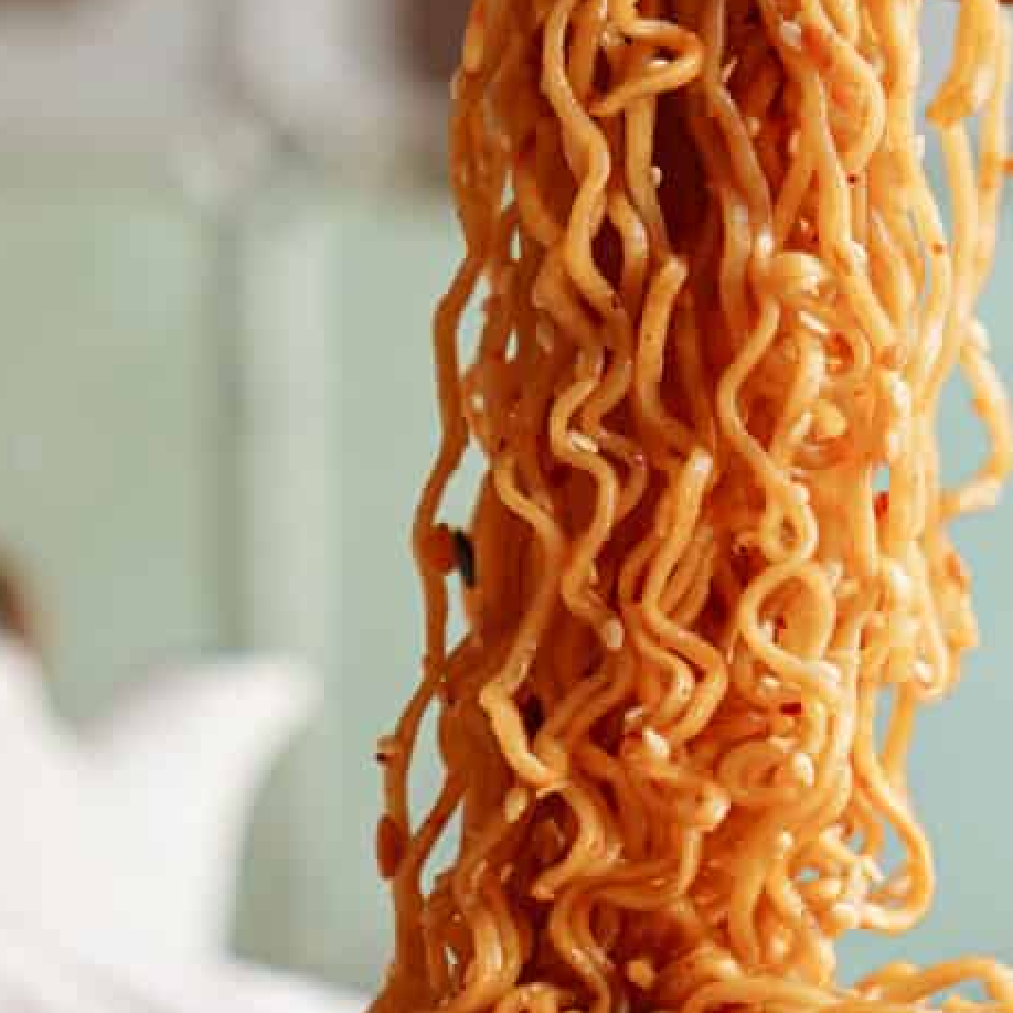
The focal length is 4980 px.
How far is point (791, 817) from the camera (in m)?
0.668
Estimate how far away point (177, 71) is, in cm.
129.1
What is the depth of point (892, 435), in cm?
67.6
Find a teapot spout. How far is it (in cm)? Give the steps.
Position in the image: (195, 786)
Opposite edges: (153, 947), (226, 663)
Span in the image = sqrt((226 - 153)^2 + (947 - 663)^2) = 293 px
Actual span ≈ 5.3 cm
Depth = focal length * actual span / span in the image = 4980 * 5.3 / 293 = 90.1 cm
